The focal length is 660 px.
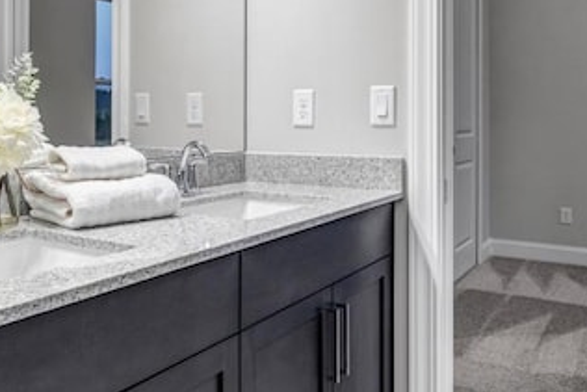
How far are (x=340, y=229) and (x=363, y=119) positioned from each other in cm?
48

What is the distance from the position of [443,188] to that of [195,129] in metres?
0.76

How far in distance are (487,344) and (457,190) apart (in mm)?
1292

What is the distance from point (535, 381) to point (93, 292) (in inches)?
91.0

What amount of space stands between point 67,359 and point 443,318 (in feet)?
4.24

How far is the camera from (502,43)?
15.6ft

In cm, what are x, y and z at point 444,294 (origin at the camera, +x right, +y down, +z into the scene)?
(42, 27, 193)

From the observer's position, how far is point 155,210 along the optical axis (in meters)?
1.42

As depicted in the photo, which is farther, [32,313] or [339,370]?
[339,370]

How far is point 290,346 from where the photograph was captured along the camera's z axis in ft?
4.66

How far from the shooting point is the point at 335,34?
1.98 m

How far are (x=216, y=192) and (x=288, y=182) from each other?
0.26m

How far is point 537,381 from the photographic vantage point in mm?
2754

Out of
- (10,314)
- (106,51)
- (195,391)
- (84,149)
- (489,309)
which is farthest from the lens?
(489,309)

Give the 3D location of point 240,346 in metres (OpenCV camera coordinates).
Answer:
(-0.10, 0.27, 1.24)

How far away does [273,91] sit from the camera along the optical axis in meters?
2.11

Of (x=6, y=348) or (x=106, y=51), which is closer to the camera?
(x=6, y=348)

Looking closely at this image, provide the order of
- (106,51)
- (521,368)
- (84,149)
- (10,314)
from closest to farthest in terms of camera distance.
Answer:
(10,314), (84,149), (106,51), (521,368)

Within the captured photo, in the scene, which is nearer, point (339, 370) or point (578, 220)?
point (339, 370)

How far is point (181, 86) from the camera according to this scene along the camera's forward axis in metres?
1.99

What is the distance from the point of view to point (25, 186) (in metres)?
1.35

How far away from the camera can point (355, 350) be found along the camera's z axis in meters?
1.71

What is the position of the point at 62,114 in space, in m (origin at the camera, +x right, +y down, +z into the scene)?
(-0.57, -0.20, 1.56)
